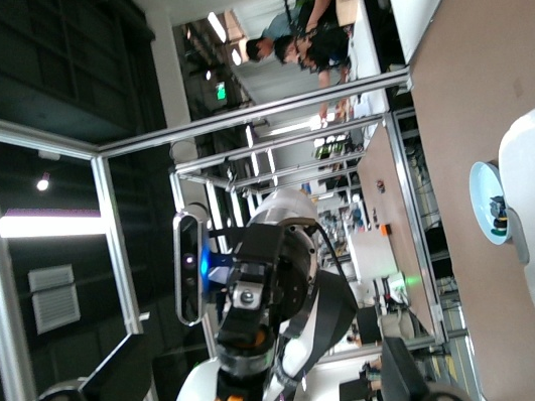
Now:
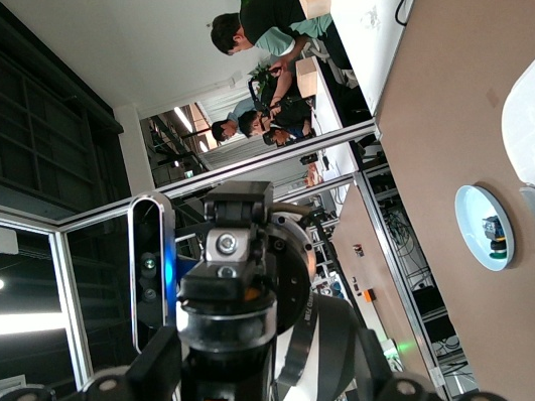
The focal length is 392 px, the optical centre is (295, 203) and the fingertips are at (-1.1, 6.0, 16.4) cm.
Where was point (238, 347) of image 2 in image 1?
[250, 372]
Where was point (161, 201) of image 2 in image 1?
[199, 215]
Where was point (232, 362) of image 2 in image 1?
[246, 377]
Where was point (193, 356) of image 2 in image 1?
[222, 370]
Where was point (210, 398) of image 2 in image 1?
[232, 395]
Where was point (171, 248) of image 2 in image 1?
[206, 248]
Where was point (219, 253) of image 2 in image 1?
[242, 302]
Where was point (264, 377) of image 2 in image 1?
[265, 381]
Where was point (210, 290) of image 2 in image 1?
[235, 339]
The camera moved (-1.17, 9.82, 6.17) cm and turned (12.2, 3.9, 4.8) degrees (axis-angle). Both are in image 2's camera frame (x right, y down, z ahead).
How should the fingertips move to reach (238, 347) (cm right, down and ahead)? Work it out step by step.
Match in image 1: (250, 372)
Lens distortion: small
Without the rotation = (250, 372) rotated by (-12.2, -3.9, -4.8) degrees = (235, 490)
Parallax in y = 490 - 347 = 143 px
Pixels from centre = 490 - 203 = 287 px
Depth = (focal length × move down - pixels from centre × move ahead) / parallax = (392 × 9.82 - 287 × 6.17) / 143 = (3849.44 - 1770.79) / 143 = 2078.65 / 143 = 14.5 cm
Right of the camera = (x - centre x) × depth / focal length = (238 - 295) × 14.5 / 392 = -2.1 cm
Down from the camera = (y - centre y) × depth / focal length = (347 - 203) × 14.5 / 392 = 5.3 cm
From the fingertips = (right, down, depth) - fingertips = (-2.1, 5.3, 14.5) - (-1.1, 6.0, 16.4) = (-1.0, -0.7, -1.9) cm
Would the fingertips close on that exact spot? yes
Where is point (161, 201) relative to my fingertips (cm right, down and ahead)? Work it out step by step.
Match in image 1: (199, 215)
Lens distortion: small
Without the rotation = (199, 215) rotated by (-12.2, -3.9, -4.8) degrees = (172, 311)
Parallax in y = 311 - 201 = 110 px
Pixels from centre = 311 - 203 = 108 px
Depth = (focal length × move down - pixels from centre × move ahead) / parallax = (392 × 9.82 - 108 × 6.17) / 110 = (3849.44 - 666.36) / 110 = 3183.08 / 110 = 28.9 cm
Right of the camera = (x - centre x) × depth / focal length = (161 - 295) × 28.9 / 392 = -9.9 cm
Down from the camera = (y - centre y) × depth / focal length = (201 - 203) × 28.9 / 392 = -0.1 cm
From the fingertips = (right, down, depth) - fingertips = (-9.9, -0.1, 28.9) - (-1.1, 6.0, 16.4) = (-8.8, -6.1, 12.5) cm
Would the fingertips close on that exact spot? no
